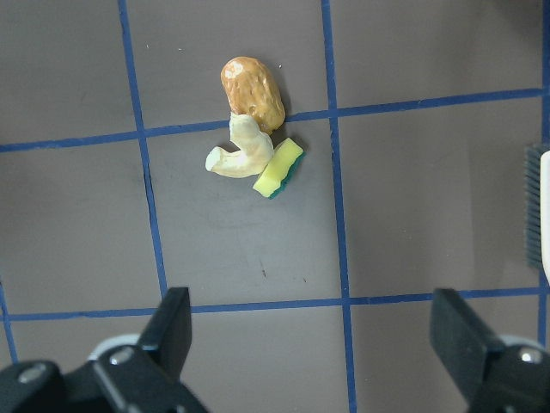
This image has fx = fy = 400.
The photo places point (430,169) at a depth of 0.47 m.
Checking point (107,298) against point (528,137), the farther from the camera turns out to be point (107,298).
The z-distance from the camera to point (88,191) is 0.52 m.
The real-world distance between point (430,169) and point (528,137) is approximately 0.12 m.
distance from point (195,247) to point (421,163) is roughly 0.30 m
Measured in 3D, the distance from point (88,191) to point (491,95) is 0.51 m.
